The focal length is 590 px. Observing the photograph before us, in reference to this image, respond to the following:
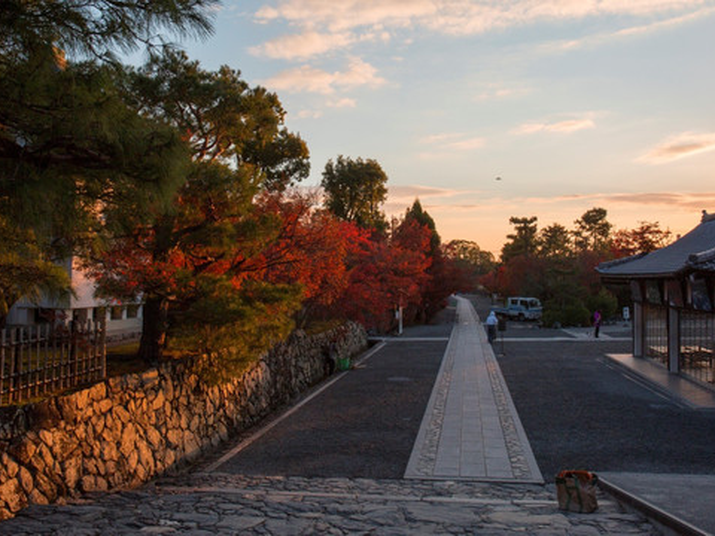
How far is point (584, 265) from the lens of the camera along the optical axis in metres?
50.8

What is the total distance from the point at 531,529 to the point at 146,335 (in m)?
8.94

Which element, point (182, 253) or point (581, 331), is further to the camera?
point (581, 331)

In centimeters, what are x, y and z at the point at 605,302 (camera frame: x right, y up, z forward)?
(1877, -265, 4475)

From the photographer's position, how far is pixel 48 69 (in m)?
4.73

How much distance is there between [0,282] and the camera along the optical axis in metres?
5.64

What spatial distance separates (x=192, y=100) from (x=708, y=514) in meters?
10.6

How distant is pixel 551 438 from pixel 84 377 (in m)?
8.83

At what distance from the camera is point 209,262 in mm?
12117

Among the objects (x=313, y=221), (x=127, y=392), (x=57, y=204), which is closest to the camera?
(x=57, y=204)

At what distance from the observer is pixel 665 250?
22659 millimetres

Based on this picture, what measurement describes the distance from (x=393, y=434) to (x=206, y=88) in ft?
26.3

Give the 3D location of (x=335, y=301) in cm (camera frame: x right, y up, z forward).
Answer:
(-103, -158, 2791)

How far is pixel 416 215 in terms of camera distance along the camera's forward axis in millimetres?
56564

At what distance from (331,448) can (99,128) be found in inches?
334

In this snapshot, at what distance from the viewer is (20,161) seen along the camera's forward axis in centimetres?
443

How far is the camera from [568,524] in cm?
632

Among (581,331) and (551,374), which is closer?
(551,374)

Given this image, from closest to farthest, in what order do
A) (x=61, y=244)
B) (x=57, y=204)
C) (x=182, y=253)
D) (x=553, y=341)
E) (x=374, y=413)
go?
(x=57, y=204) < (x=61, y=244) < (x=182, y=253) < (x=374, y=413) < (x=553, y=341)

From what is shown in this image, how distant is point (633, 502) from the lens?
6.99 metres

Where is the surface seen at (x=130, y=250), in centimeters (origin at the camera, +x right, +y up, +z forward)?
(-433, 33, 1125)

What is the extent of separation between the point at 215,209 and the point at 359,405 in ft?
22.8
